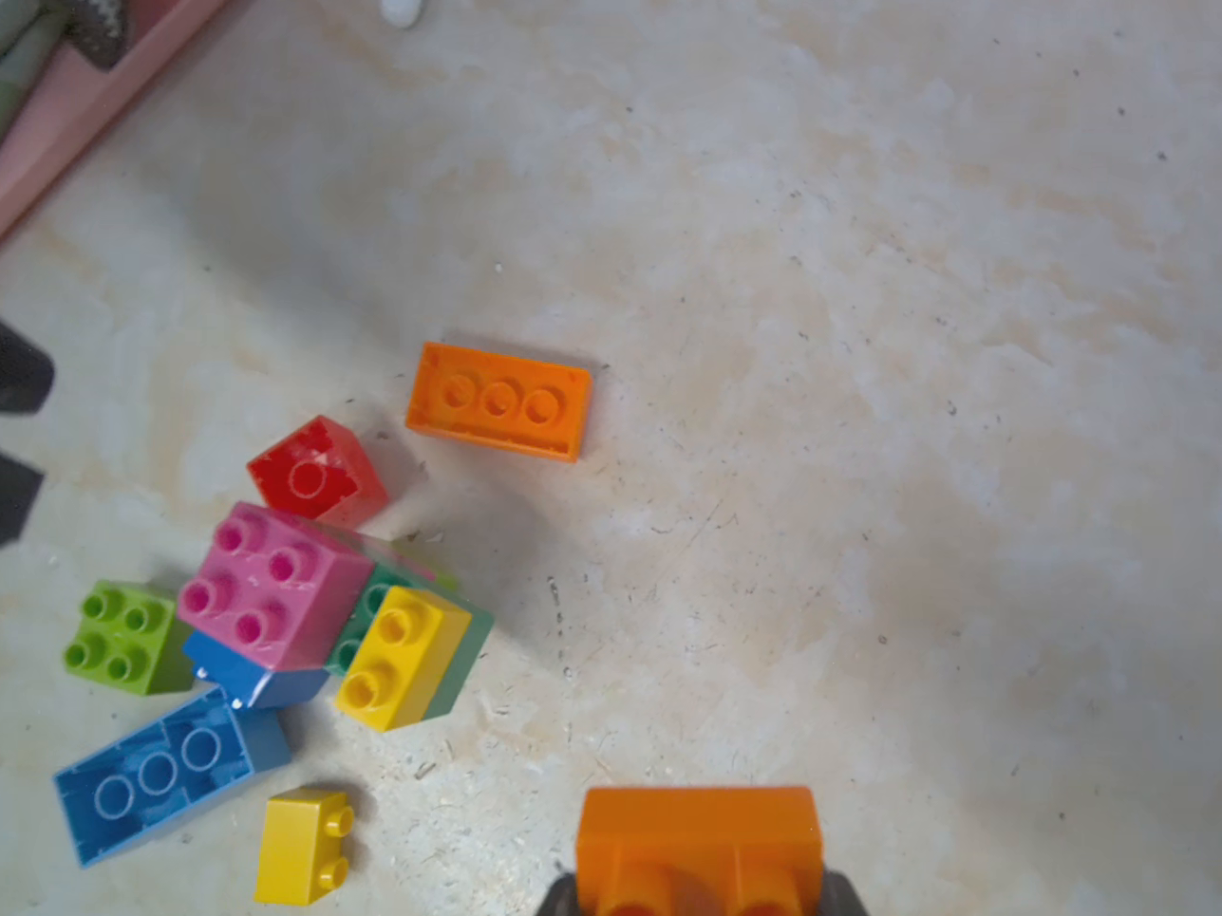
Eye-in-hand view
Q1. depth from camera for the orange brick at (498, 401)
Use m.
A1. Estimated at 0.236 m.

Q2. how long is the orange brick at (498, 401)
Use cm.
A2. Around 6.5 cm long.

